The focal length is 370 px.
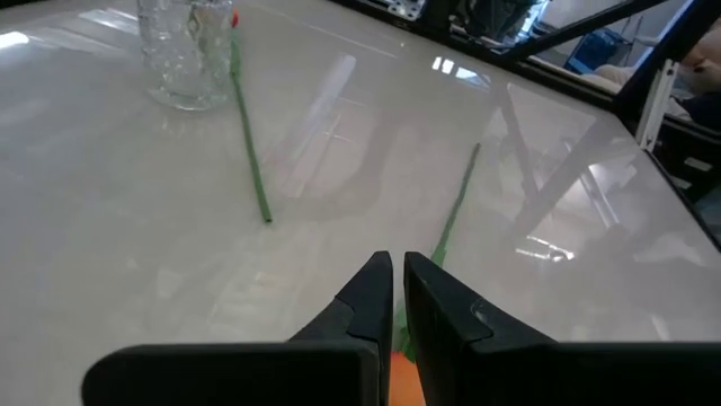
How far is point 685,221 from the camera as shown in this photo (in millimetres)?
426

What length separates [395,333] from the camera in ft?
0.68

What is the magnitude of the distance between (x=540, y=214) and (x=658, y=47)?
47.4cm

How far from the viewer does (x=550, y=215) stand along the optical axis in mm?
348

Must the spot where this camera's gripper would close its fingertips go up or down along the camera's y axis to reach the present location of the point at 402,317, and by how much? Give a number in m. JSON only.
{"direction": "down", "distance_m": 0.046}

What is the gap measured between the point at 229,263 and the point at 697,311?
0.38 meters

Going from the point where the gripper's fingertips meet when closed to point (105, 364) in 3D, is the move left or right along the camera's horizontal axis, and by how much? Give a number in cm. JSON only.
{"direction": "left", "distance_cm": 3.6}

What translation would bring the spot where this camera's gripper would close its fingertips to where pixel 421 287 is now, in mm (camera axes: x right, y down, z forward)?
(3, -1, -27)

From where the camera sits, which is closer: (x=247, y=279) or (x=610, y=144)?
(x=247, y=279)

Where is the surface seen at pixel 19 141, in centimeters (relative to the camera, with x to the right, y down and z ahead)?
(-21.4, -4.1, 22.5)

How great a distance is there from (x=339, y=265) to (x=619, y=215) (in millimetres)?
331

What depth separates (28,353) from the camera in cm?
14.8

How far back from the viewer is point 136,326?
168 mm

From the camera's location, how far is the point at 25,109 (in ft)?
0.80

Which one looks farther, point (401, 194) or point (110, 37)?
point (110, 37)

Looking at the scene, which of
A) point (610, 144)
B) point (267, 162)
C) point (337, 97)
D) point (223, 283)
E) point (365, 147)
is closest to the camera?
point (223, 283)

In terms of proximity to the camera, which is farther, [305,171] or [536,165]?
[536,165]

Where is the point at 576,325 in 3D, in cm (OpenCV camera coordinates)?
(14.9, 8.3, 25.5)

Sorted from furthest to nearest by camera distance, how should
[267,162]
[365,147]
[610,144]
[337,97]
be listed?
[610,144], [337,97], [365,147], [267,162]

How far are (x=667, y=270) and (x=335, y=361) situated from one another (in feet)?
1.39

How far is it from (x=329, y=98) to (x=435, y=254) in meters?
0.21

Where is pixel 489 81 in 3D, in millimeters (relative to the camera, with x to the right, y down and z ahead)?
(200, -199, 579)

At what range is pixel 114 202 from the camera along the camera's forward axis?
214 millimetres

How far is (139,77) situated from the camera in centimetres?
30.9

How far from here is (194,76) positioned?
0.28m

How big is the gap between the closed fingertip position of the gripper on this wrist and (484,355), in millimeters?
58

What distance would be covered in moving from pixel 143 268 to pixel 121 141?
0.11 metres
